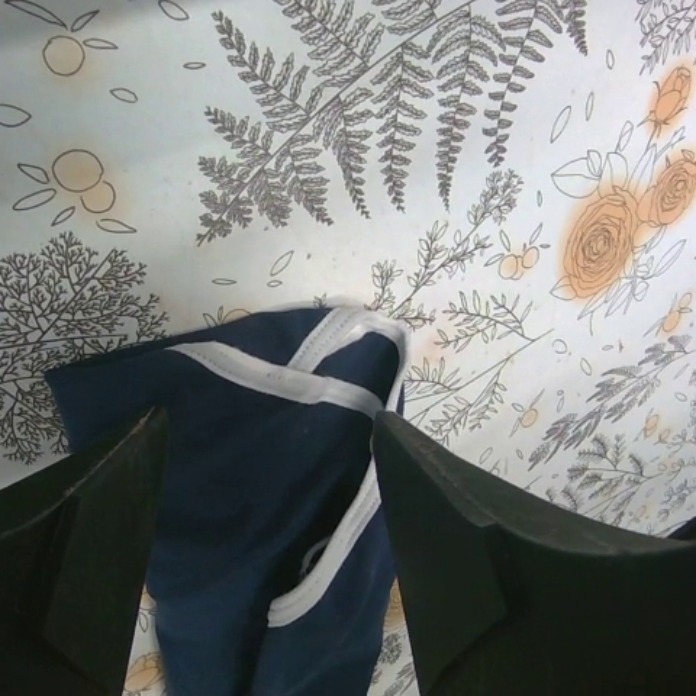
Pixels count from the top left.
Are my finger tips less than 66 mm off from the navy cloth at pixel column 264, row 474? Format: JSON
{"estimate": true}

